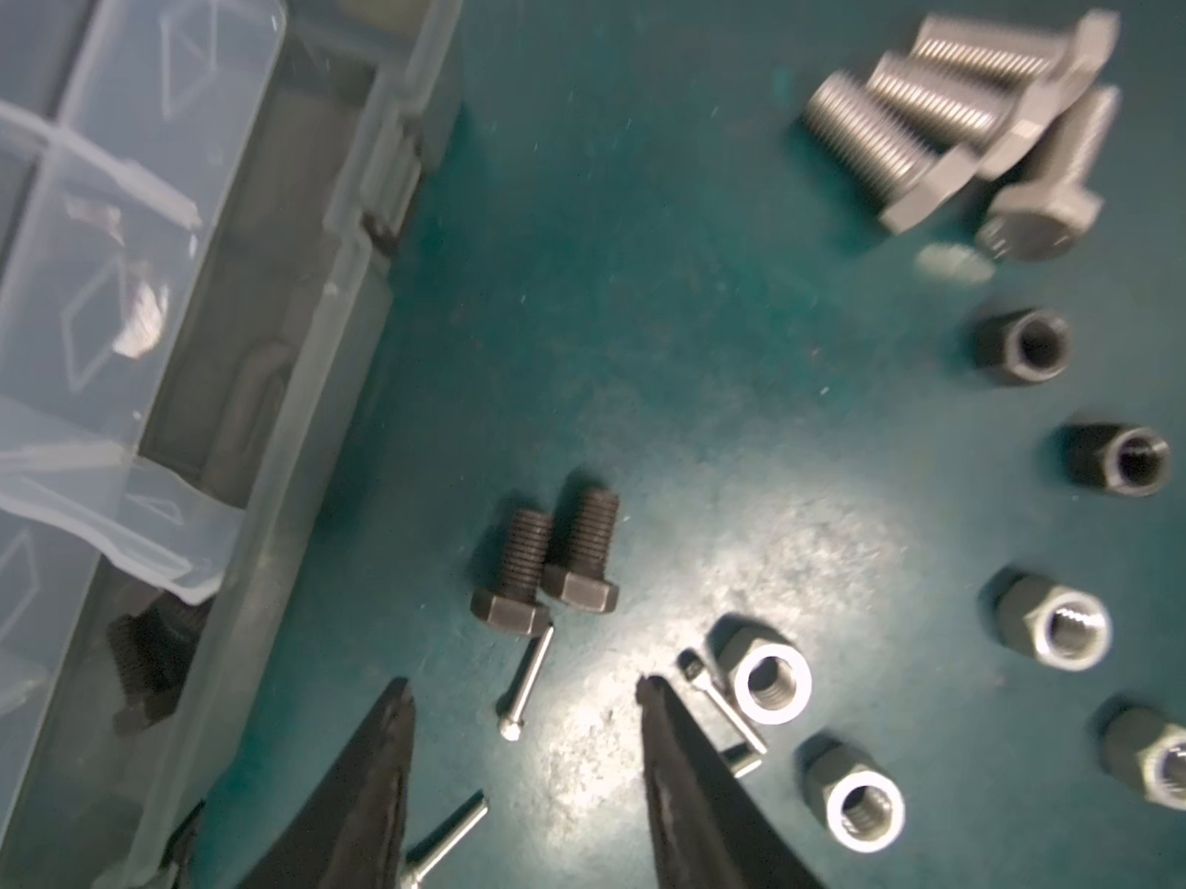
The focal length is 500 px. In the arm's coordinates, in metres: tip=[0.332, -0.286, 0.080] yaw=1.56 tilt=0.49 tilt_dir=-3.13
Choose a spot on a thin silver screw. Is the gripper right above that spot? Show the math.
Thin silver screw: at (526, 686)
Where the gripper would land: (523, 623)
Error right in the picture ≈ 0.001 m
Error up in the picture ≈ -0.025 m
Picture right, in the arm's axes = (cos(yaw), sin(yaw)) = (cos(1.56), sin(1.56)) = (0.011, 1.000)
Picture up, in the arm's axes = (-sin(yaw), cos(yaw)) = (-1.000, 0.011)
Move = error right × picture right + error up × picture up = 0.001 × (0.011, 1.000) + (-0.025) × (-1.000, 0.011) = (0.025, 0.001) m
Target = tip + move = (0.332, -0.286) + (0.025, 0.001) = (0.357, -0.285) m
Distance to move = √(0.025² + 0.001²) = 0.025 m
Lined up (within 0.02 m)? 0.025 ≥ 0.02, so no
